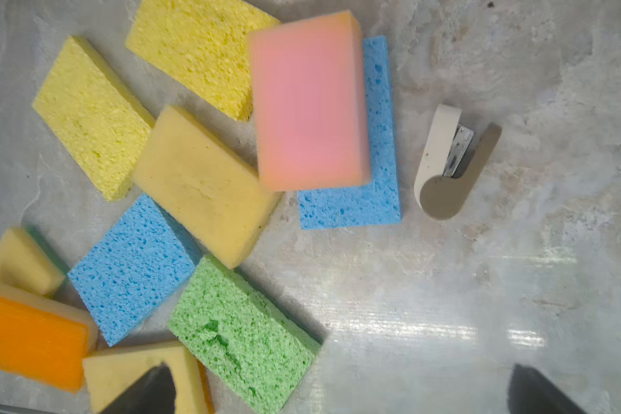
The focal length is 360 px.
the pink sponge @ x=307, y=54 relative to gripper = Left: 2.8 cm / up: 5.3 cm / forward: 18.2 cm.
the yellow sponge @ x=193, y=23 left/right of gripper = Left.
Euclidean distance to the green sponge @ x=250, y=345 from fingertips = 21.7 cm.
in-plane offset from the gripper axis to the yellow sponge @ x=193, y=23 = Left: 12.5 cm / up: 6.6 cm.
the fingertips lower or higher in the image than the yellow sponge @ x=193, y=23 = Lower.
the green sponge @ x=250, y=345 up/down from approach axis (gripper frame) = Down: 14.8 cm.
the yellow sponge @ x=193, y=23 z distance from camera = 28.5 cm.
